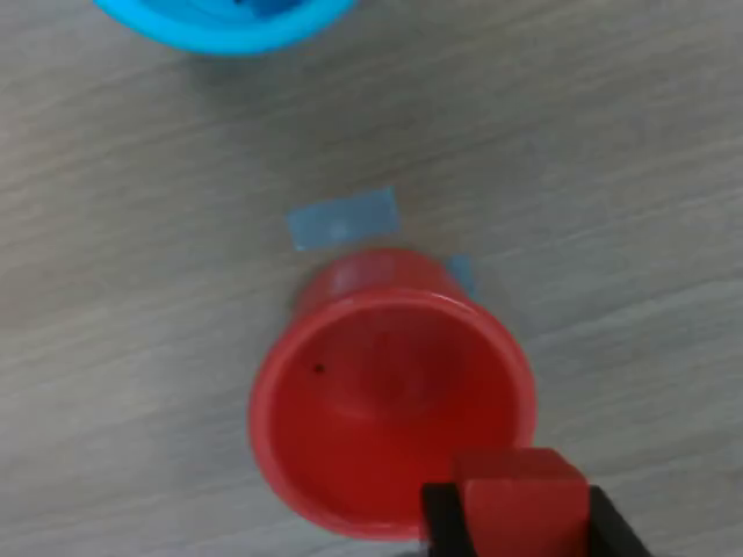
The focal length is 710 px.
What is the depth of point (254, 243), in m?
0.288
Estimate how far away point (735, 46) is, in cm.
27.2
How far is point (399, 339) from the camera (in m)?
0.296
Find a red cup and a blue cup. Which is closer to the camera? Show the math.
Red cup: at (390, 376), depth ≈ 30.1 cm
Blue cup: at (236, 28), depth ≈ 19.1 cm
Depths: 19.1 < 30.1
Closer: blue cup
